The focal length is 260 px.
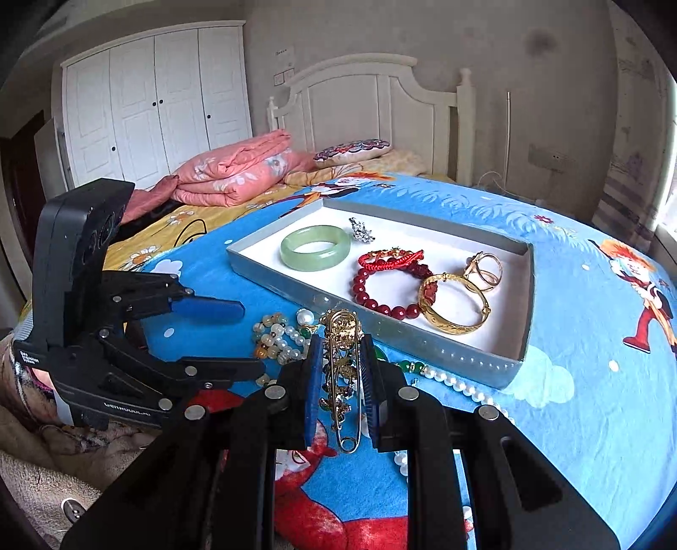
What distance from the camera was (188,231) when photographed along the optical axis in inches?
34.68

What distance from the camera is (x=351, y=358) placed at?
0.399 feet

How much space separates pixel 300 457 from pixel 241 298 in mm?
170

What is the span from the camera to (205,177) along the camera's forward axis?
3.491 feet

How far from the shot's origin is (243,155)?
1.062 m

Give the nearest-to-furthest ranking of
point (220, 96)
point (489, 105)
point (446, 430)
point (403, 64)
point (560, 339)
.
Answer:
1. point (446, 430)
2. point (560, 339)
3. point (489, 105)
4. point (403, 64)
5. point (220, 96)

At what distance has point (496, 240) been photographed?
0.818 feet

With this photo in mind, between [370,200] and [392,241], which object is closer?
[392,241]

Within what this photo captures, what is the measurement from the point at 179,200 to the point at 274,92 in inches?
48.12

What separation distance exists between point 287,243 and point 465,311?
0.651ft

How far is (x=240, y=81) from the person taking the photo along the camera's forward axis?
1742 millimetres

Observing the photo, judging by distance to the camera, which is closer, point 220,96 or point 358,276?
point 358,276

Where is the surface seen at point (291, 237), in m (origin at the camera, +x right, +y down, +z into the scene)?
(-0.057, -0.051, 0.302)

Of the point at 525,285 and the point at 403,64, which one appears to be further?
the point at 403,64

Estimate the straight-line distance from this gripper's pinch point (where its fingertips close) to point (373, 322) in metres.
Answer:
0.052

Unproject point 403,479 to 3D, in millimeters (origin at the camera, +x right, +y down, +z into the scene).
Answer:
(34, 106, 106)

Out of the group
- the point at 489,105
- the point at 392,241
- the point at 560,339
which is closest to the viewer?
the point at 560,339

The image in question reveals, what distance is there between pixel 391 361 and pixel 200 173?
1285mm

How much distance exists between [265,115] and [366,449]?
7.879 ft

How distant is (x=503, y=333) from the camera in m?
0.175

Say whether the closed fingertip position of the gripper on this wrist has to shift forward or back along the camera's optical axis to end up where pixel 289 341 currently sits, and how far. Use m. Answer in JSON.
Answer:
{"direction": "forward", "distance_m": 0.066}

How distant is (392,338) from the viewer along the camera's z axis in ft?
0.571

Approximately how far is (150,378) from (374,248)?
9.99 inches

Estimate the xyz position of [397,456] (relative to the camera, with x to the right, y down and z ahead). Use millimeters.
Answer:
(31, 95, 115)

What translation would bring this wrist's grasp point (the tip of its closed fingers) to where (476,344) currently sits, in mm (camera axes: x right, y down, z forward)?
(100, 12, 43)

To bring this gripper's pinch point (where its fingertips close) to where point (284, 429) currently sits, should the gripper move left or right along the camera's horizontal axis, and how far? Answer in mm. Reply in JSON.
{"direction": "left", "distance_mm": 18}

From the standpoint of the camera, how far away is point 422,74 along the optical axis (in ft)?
3.070
